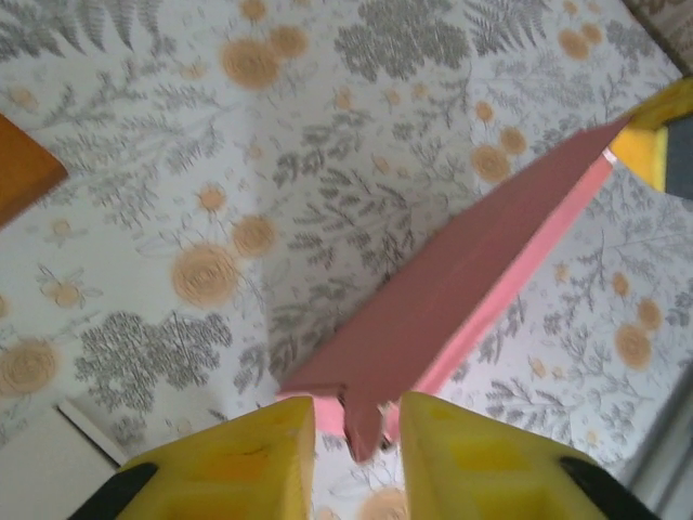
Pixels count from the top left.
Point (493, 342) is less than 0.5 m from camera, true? yep
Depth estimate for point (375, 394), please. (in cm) 13.6 cm
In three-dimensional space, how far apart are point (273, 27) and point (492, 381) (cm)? 33.1 cm
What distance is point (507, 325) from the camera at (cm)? 33.3 cm
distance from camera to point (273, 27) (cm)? 34.6 cm
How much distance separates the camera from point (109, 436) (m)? 0.231 m
